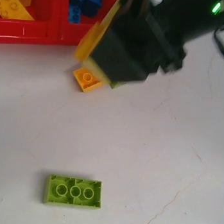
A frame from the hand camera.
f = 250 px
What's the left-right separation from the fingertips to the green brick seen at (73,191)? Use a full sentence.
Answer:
Measured sideways from the fingers, the position of the green brick seen at (73,191) is 3.2 centimeters left.
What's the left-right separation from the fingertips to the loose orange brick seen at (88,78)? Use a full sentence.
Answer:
Measured sideways from the fingers, the position of the loose orange brick seen at (88,78) is 1.8 centimeters left.
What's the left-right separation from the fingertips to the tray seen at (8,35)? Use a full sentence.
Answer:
Measured sideways from the fingers, the position of the tray seen at (8,35) is 11.3 centimeters left.
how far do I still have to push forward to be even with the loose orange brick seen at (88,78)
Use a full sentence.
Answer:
The loose orange brick seen at (88,78) lies ahead of the gripper tips, along the gripper axis, by 28.2 centimeters.
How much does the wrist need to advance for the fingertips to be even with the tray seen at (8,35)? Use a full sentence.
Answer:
Counting only the direction the gripper points, the tray seen at (8,35) is ahead of the jaw tips by 25.6 centimeters.
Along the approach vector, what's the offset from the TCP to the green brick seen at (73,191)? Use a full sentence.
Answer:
Ignoring sideways offset, the green brick seen at (73,191) is ahead of the fingertips along the gripper's axis by 16.2 centimeters.
